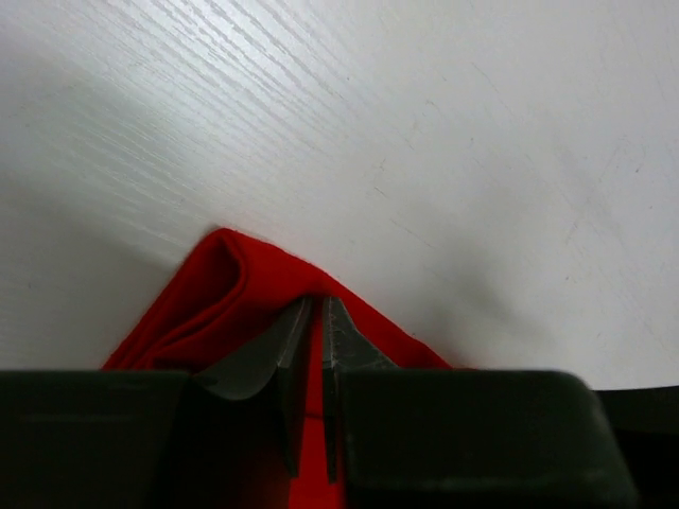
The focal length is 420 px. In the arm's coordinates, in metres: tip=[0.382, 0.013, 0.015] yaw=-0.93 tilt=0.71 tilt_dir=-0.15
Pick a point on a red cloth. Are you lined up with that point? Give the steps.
Red cloth: pixel (237, 280)
Spot straight below the gripper: (309, 298)
Gap right in the picture ≈ -0.026 m
Gap up in the picture ≈ 0.013 m
Picture right, in the arm's axes = (cos(yaw), sin(yaw)) = (cos(-0.93), sin(-0.93)) = (0.598, -0.802)
Picture up, in the arm's axes = (-sin(yaw), cos(yaw)) = (0.802, 0.598)
Move = gap right × picture right + gap up × picture up = -0.026 × (0.598, -0.802) + 0.013 × (0.802, 0.598) = (-0.005, 0.029) m
Goal = tip + move = (0.382, 0.013) + (-0.005, 0.029) = (0.377, 0.042) m
Distance to move = √((-0.005)² + 0.029²) = 0.029 m
Lined up (within 0.02 m)? 0.029 ≥ 0.02, so no
